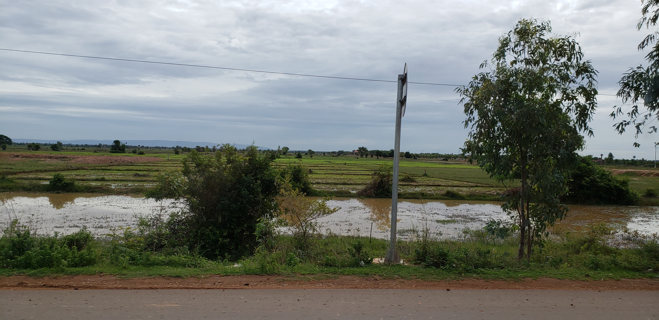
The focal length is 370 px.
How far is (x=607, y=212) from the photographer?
2511 cm

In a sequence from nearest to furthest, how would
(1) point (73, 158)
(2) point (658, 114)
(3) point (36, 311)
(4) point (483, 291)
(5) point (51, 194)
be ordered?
(3) point (36, 311) → (4) point (483, 291) → (2) point (658, 114) → (5) point (51, 194) → (1) point (73, 158)

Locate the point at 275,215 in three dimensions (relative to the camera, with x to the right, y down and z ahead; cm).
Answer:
(-163, 170, 1116)

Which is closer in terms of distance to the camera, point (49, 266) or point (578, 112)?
point (49, 266)

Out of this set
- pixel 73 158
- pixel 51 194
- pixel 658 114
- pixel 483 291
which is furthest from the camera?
pixel 73 158

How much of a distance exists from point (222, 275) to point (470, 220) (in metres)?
17.5

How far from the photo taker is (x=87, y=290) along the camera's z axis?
4934mm

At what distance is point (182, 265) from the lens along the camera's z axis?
22.1 ft

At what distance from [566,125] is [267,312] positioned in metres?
6.39

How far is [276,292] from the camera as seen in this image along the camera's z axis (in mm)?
4953

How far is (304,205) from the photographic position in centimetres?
915

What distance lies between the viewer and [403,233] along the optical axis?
1538 cm

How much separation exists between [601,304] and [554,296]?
1.72ft

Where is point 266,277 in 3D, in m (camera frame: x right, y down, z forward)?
(-0.99, 1.84, 5.71)

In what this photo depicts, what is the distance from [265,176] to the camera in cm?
1123

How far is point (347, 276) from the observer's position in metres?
5.90

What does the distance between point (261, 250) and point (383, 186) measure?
80.5 ft

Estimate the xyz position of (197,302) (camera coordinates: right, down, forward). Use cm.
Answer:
(-163, 176, 452)

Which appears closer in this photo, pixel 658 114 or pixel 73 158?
pixel 658 114

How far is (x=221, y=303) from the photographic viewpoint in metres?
4.48

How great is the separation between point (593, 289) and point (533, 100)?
3528 mm

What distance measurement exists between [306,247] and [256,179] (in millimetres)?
3570

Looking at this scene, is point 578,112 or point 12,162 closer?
point 578,112
